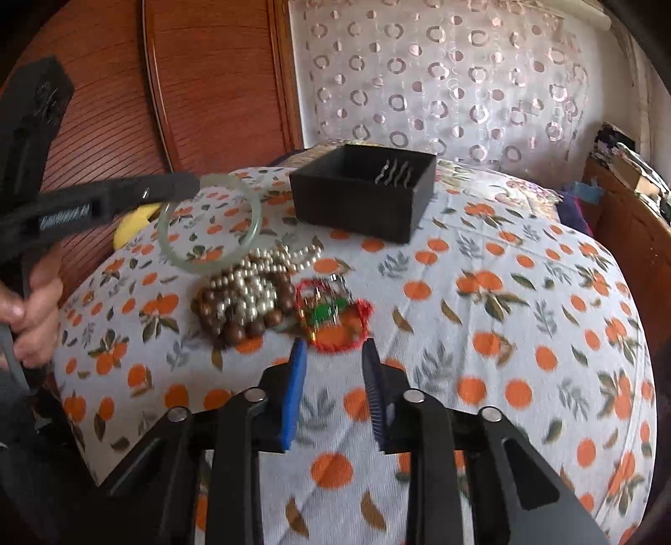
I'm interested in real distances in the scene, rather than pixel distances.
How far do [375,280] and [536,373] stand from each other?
5.67 inches

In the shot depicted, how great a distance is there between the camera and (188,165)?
79.8 cm

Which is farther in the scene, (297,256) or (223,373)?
(297,256)

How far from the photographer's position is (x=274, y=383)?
8.5cm

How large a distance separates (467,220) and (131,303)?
380mm

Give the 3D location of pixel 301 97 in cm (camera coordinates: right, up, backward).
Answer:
(-30.0, 168.5, -189.2)

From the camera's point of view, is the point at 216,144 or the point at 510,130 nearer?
the point at 216,144

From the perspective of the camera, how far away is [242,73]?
0.815m

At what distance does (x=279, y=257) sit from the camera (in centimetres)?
21.2

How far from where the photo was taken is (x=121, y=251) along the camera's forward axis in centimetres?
28.9

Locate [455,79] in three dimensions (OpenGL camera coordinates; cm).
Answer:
(88.5, 148.6, -128.6)

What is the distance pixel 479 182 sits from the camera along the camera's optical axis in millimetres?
969

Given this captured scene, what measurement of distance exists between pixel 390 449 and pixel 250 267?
166mm

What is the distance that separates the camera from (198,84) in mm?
664

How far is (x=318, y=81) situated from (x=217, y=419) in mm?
2444

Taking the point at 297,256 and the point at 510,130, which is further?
the point at 510,130

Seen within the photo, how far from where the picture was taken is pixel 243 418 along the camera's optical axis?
64 mm
